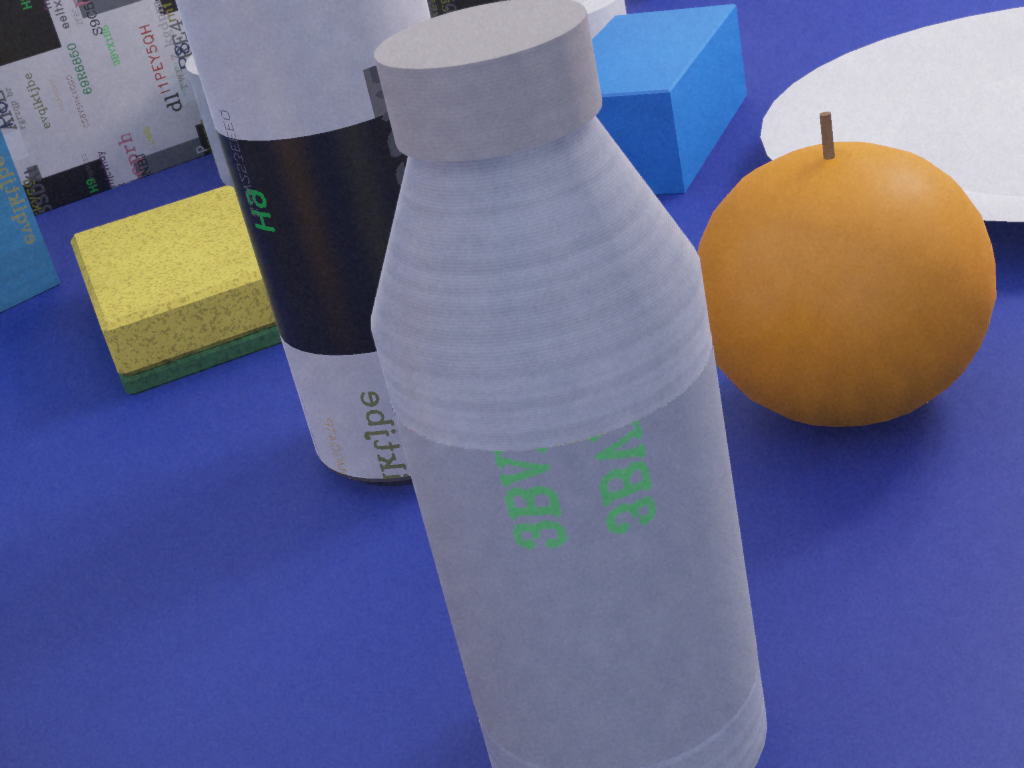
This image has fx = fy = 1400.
[request] Determine whether the bottle at 560,407 or the sponge at 176,289 is closer to the camera. Answer in JSON.
[reply] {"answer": "bottle"}
[request] How much distance separates the camera from the point at 140,691 in cm? Answer in JSON.
[reply] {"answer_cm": 29.4}
[request] What's the depth to the box at 670,88 in cm? Answer in JSON.
[reply] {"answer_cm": 45.4}
[request] Work out how far the point at 627,262 is from the camera's viewpoint. In cm, please. Answer in JSON.
[reply] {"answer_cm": 19.4}
[request] I'm trying to figure out how much farther back the point at 926,164 is than the point at 886,683. Any idea in cm? Answer in JSON.
[reply] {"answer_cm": 5.6}
[request] Tell me how far into the scene the point at 449,565 sits, measured from the camera. In cm, please. Answer in JSON.
[reply] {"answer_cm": 22.0}
